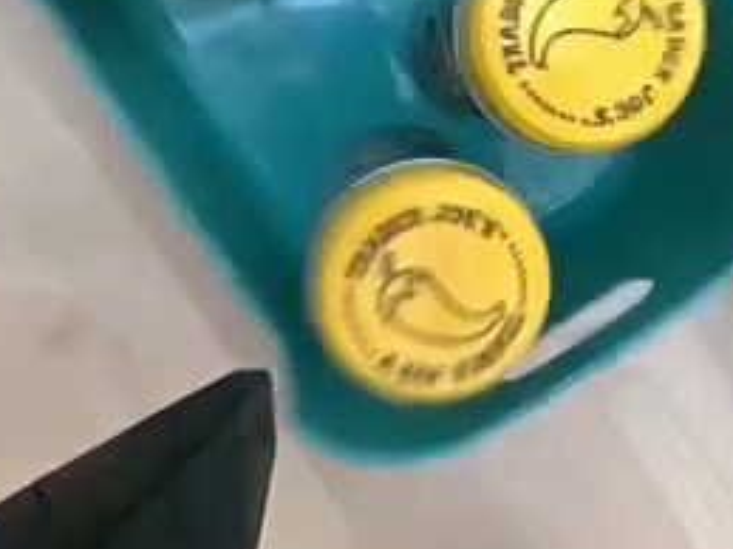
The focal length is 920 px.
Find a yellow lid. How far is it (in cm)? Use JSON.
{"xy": [431, 275], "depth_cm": 18.1}
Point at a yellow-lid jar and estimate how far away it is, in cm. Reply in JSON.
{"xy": [567, 41], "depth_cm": 17.5}
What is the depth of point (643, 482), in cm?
32.2
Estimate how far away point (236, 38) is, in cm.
27.0
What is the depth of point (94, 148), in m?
0.28
